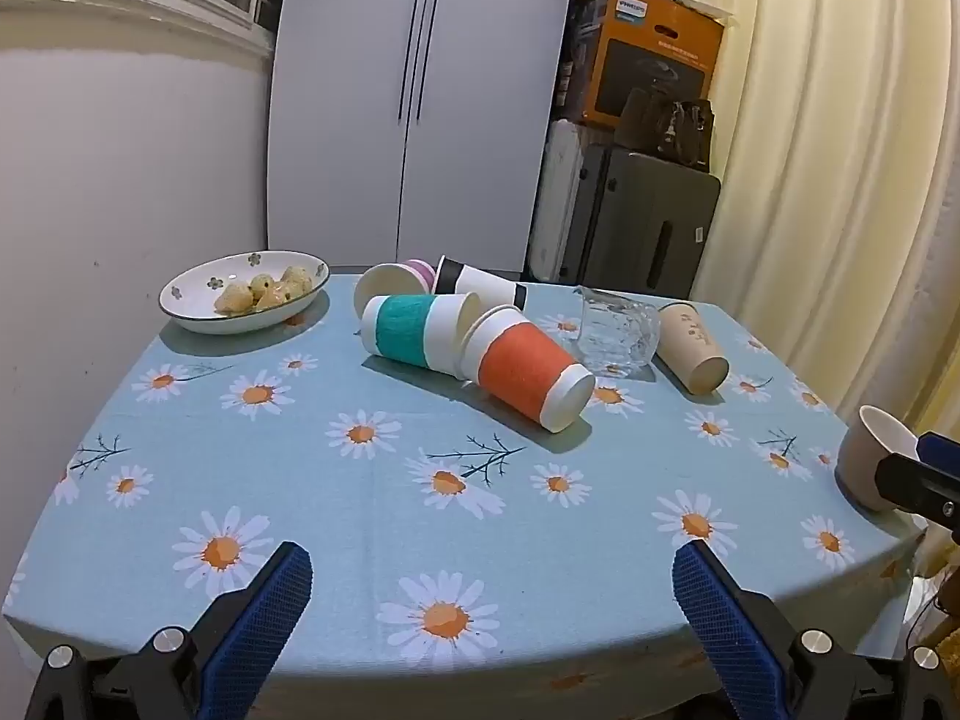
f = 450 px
Input: Is the teal-banded cup located at x=413, y=329 narrow enough for the fingers, given they open to 5.6 inches?
A: No B: Yes
Output: B
Input: From the tan paper cup located at x=685, y=349, in which camera directions and by how much does the teal-banded cup located at x=413, y=329 lie? Left/right, up/down, forward/back please.
A: 10.1 inches to the left, 0.1 inches up, 2.5 inches back B: 10.1 inches to the right, 0.1 inches up, 2.5 inches back
Output: A
Input: Which horizontal direction does the orange-banded cup located at x=507, y=352 take toward the tan paper cup located at x=685, y=349 in this image, right or left?
A: left B: right
Output: B
